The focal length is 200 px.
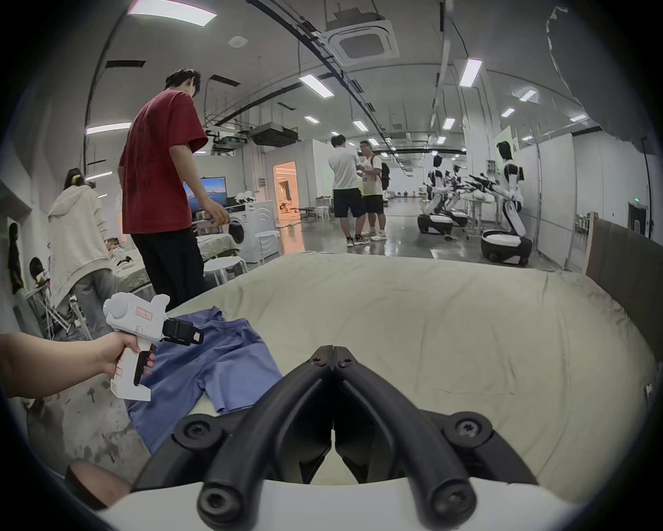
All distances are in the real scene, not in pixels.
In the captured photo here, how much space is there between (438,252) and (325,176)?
246.49 inches

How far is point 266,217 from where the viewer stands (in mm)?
2757

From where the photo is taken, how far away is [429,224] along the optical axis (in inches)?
135.32

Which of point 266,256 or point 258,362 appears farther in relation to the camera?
point 266,256

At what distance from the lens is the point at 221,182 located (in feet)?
15.415

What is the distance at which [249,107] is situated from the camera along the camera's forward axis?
3952 millimetres

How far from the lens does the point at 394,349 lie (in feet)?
1.364

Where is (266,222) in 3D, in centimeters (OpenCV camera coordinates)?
(-95.8, -64.0, 274.2)

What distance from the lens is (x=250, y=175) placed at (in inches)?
270.71

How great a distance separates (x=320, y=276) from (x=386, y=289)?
11.91 inches

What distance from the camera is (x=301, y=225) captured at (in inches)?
237.59

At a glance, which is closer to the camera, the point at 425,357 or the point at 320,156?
the point at 425,357

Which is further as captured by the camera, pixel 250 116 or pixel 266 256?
pixel 250 116

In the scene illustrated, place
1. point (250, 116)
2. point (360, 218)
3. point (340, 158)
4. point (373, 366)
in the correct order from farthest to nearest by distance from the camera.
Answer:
1. point (250, 116)
2. point (360, 218)
3. point (340, 158)
4. point (373, 366)

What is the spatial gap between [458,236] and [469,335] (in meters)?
3.614

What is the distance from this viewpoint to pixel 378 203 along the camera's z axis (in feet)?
9.919

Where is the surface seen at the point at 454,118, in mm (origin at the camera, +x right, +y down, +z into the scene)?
(4246, -5071, 4602)

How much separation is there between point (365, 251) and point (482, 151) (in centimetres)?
503.7

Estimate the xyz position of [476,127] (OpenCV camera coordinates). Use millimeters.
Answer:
(4201, -4016, 3707)

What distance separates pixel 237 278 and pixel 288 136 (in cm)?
714.0

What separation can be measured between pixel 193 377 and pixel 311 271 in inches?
27.71

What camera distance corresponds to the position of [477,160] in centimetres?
410.7

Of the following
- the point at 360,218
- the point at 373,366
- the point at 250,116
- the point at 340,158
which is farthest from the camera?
the point at 250,116
